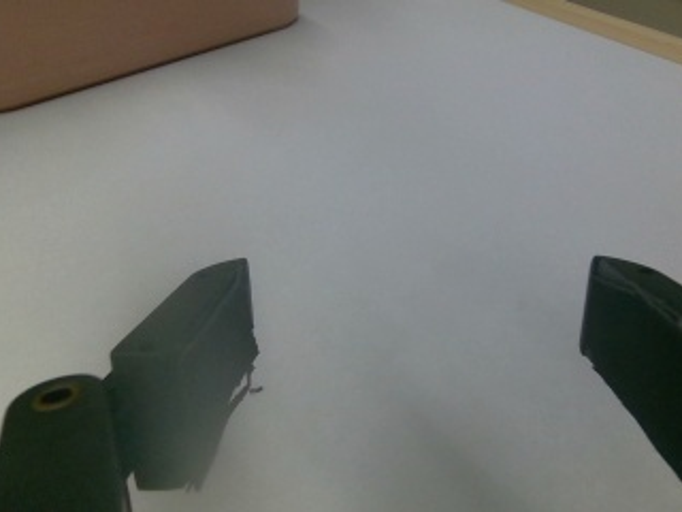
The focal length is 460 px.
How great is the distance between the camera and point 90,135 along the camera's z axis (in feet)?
0.918

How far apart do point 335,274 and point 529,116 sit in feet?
0.542

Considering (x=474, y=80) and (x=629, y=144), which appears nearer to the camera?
(x=629, y=144)

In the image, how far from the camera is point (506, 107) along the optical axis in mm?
279

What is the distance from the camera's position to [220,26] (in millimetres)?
340

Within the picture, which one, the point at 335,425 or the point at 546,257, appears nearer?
the point at 335,425

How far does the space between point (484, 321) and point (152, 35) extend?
0.945 feet

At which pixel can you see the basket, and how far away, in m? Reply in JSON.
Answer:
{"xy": [107, 41], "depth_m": 0.306}

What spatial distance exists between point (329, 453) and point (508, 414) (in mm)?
61

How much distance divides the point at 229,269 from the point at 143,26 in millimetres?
288

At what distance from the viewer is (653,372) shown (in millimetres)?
74

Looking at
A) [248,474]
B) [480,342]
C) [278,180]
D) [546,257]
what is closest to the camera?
[248,474]

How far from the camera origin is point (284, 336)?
17.8 centimetres

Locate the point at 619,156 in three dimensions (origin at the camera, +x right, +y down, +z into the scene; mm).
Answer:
(152, -54, 241)

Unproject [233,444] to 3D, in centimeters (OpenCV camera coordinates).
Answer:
(-3.4, 6.1, 15.1)

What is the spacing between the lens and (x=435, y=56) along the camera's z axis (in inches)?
12.92

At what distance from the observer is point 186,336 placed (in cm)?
7.2

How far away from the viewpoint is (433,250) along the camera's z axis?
0.666ft
